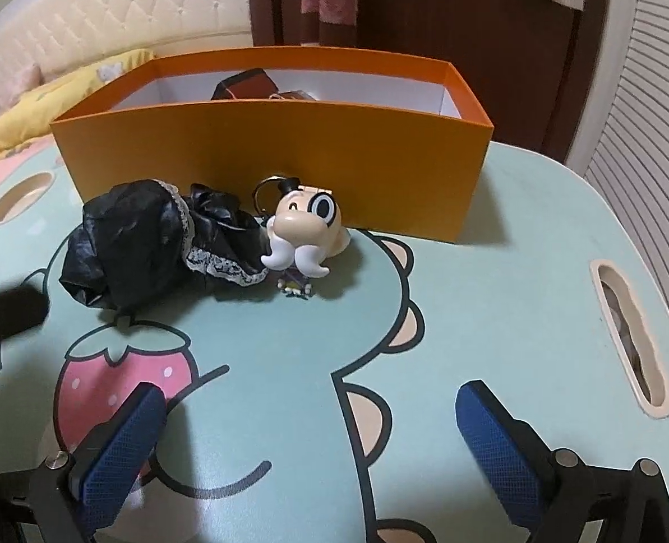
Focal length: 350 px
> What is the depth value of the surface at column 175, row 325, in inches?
5.2in
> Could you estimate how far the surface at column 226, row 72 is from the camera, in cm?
23.4cm
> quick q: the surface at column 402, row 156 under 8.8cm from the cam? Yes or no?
No
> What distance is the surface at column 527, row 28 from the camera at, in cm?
51.9cm
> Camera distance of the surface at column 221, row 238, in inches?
5.2in
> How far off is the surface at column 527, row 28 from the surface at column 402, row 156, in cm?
72.1cm
